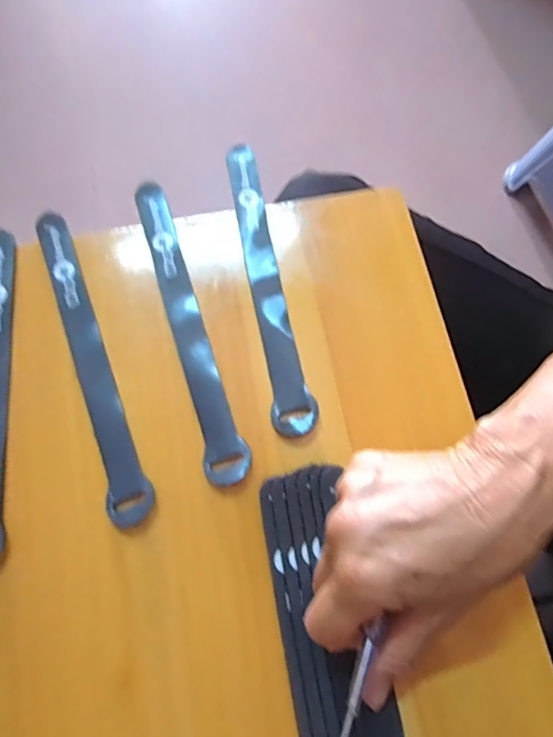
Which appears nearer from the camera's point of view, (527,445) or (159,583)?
(527,445)

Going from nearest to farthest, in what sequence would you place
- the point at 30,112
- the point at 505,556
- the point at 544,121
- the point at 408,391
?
the point at 505,556
the point at 408,391
the point at 544,121
the point at 30,112

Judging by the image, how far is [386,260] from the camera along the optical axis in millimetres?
323

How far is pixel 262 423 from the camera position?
286mm

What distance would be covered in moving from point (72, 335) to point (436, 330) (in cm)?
22.3

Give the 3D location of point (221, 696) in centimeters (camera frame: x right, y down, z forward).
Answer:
(-2.8, 16.5, 25.1)

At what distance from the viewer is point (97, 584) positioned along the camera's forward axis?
262 millimetres

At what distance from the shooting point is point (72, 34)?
1172 millimetres

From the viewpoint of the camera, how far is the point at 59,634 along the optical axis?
0.25m

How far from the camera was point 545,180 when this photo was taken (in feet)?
2.83

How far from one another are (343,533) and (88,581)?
0.465 feet

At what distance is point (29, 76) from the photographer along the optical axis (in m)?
1.16

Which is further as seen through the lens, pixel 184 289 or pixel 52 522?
pixel 184 289

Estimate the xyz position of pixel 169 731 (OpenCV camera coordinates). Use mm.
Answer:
(-53, 179, 246)

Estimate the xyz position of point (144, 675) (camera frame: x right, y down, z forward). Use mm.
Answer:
(-66, 154, 251)

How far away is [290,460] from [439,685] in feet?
0.45

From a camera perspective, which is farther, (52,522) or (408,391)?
(408,391)

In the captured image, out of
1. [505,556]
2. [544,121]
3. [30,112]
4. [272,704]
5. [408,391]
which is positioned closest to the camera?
[505,556]

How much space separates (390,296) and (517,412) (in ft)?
0.36

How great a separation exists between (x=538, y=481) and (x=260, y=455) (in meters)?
0.14

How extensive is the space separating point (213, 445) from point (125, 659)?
0.378ft

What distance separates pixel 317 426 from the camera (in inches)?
11.36

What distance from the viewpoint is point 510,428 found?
9.04 inches
